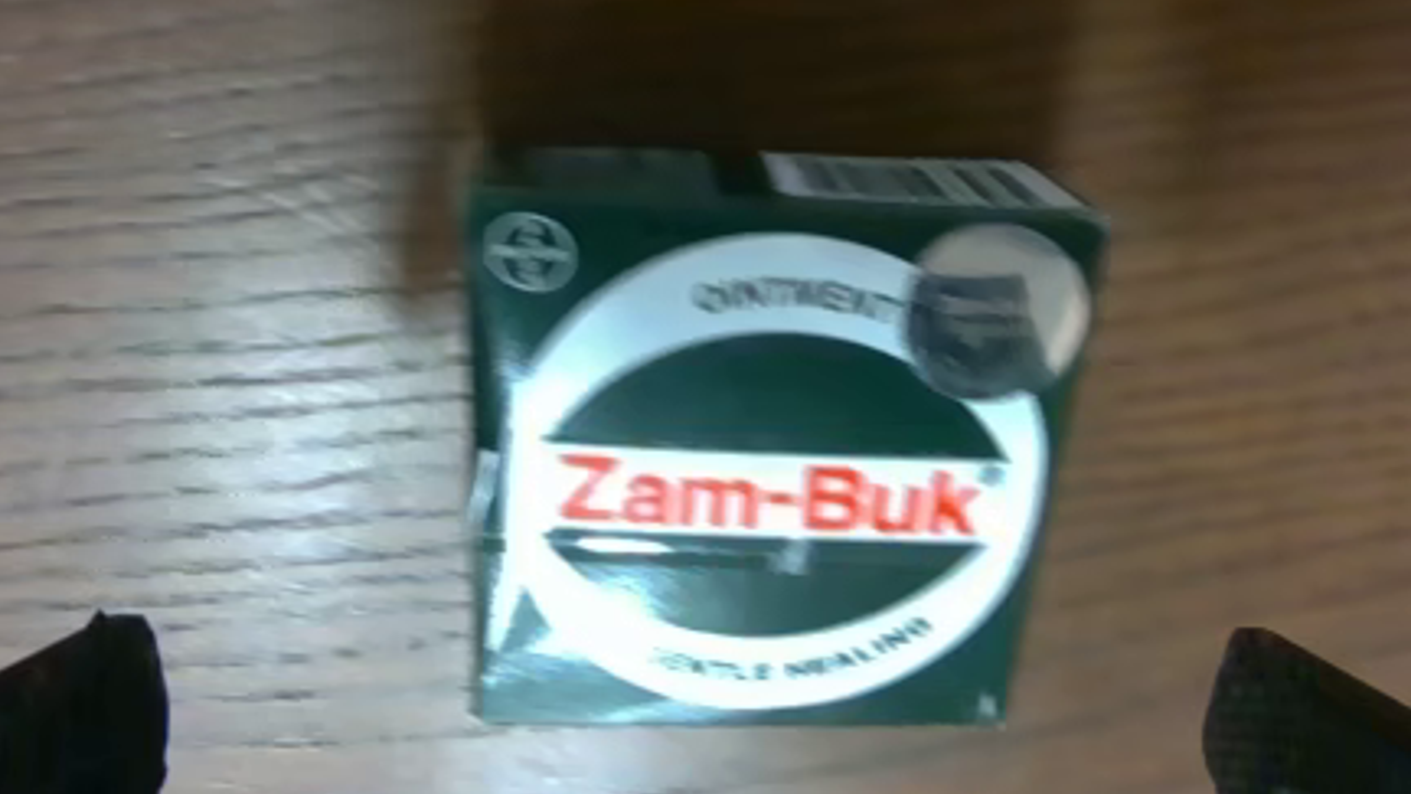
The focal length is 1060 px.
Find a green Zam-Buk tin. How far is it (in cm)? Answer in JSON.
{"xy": [782, 328], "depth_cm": 10.1}
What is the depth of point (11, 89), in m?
0.118
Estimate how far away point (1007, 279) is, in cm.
10.1
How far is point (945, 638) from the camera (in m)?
0.115
